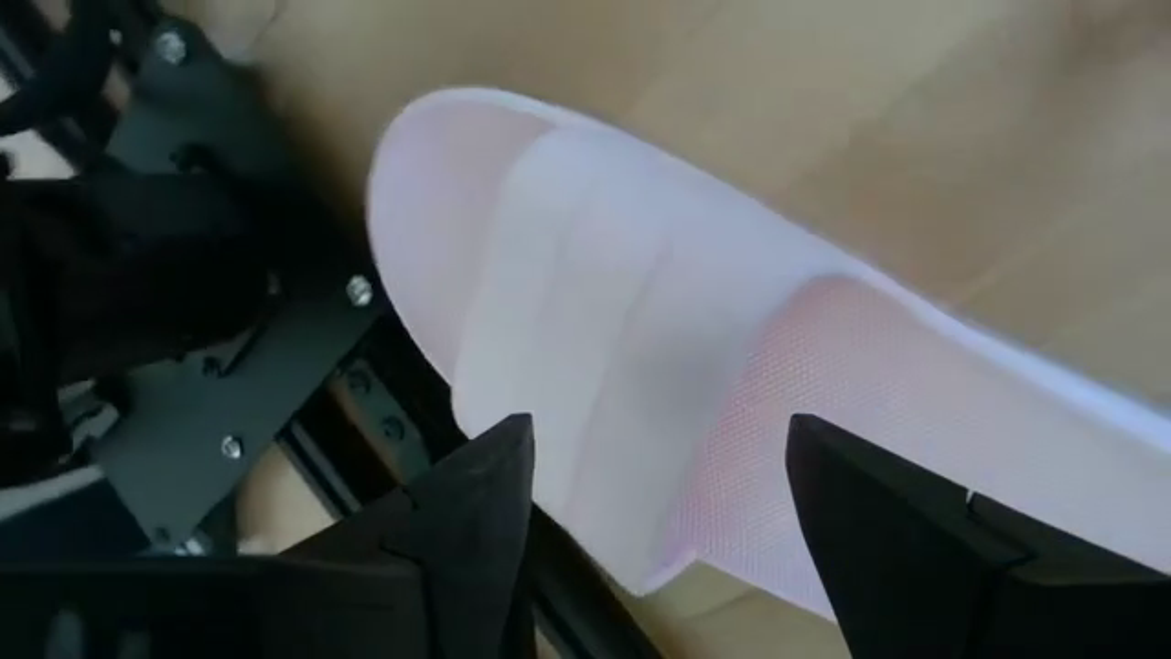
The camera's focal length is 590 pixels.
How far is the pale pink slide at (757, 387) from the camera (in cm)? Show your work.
Actual span ~ 8.5 cm
Endpoints: (650, 591), (832, 246)
Span in pixels = sqrt((832 - 650)**2 + (591 - 246)**2) = 390 px
Distance = focal length * actual span / span in pixels = 590 * 8.5 / 390 = 12.9 cm
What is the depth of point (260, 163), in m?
0.20
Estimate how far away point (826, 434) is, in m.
0.09
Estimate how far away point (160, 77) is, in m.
0.20
